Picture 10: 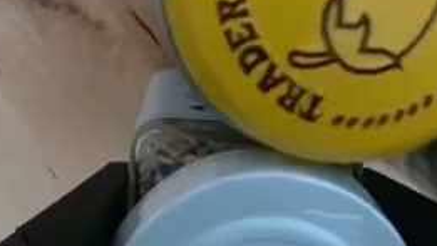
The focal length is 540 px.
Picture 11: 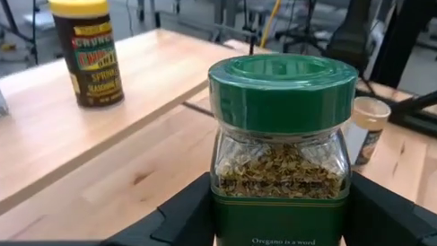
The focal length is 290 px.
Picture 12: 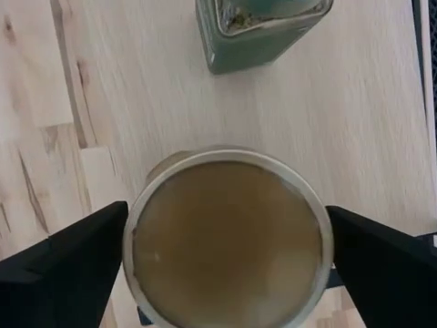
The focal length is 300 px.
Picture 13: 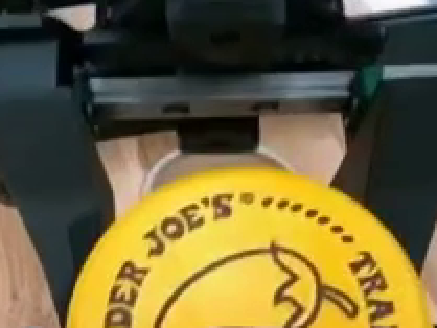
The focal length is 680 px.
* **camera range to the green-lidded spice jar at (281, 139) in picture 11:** 7.4 cm
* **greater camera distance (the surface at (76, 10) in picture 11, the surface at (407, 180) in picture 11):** The surface at (407, 180) in picture 11
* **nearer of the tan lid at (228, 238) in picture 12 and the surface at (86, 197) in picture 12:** The tan lid at (228, 238) in picture 12
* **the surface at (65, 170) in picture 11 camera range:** 26.0 cm
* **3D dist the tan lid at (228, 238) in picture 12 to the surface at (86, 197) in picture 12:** 29.6 cm
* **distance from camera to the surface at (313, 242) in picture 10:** 7.2 cm
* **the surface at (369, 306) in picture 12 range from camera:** 8.5 cm
